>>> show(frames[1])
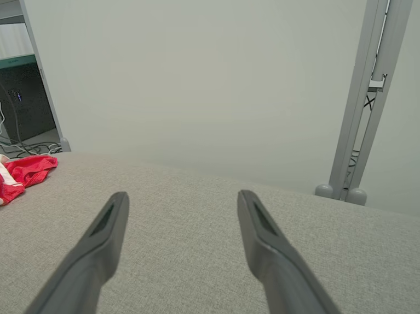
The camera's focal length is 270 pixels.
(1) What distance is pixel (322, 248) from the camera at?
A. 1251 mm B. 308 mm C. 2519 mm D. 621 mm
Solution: B.
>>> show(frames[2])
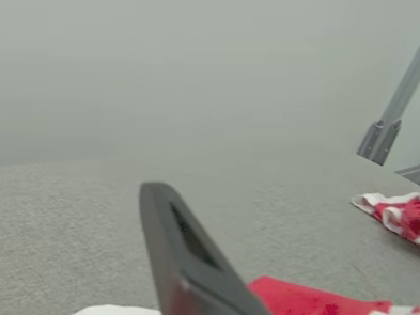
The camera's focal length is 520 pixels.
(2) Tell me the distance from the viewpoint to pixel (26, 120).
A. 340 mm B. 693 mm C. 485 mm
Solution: B.
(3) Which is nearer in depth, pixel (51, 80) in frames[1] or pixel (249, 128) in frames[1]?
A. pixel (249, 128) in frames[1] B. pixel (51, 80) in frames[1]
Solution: A.
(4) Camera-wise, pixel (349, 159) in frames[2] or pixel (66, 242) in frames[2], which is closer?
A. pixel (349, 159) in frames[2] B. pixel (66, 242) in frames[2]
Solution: B.
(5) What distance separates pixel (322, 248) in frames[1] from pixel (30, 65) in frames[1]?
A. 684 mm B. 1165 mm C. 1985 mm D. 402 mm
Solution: C.
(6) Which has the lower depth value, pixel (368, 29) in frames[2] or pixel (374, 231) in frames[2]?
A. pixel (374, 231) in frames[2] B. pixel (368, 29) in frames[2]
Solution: A.
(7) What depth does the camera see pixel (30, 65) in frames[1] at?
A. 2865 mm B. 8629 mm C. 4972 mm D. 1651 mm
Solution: D.
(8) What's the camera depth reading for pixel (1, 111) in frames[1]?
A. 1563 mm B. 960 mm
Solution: A.
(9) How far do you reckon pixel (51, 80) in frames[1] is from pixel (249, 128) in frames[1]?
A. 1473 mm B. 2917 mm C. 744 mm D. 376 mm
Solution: C.
